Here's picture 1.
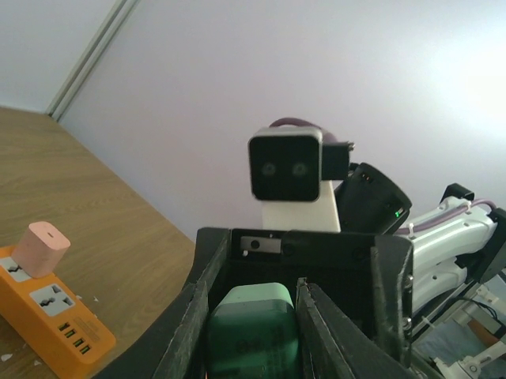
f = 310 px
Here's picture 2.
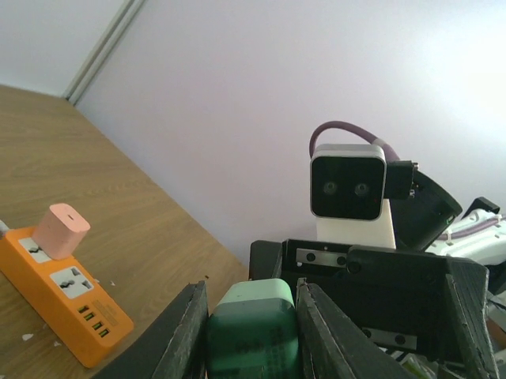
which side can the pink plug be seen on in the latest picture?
Left.
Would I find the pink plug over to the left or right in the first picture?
Left.
